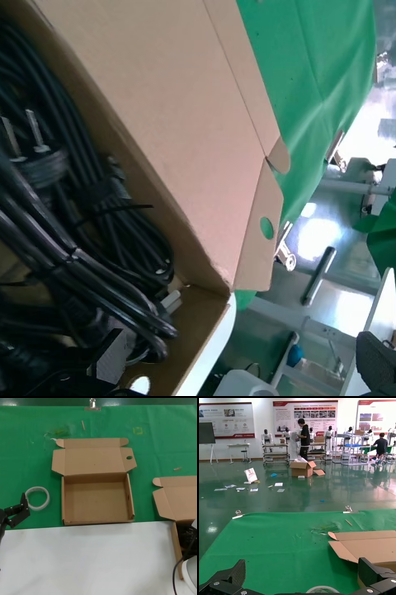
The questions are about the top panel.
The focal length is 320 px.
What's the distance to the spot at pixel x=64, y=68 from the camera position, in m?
~0.159 m

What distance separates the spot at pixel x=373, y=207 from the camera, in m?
~2.708 m

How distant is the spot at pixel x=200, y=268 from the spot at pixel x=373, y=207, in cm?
~289.3 cm

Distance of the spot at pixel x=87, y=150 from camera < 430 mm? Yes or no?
yes

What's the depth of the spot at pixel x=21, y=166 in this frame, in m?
~0.136 m

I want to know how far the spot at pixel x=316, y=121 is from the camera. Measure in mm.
~474 mm

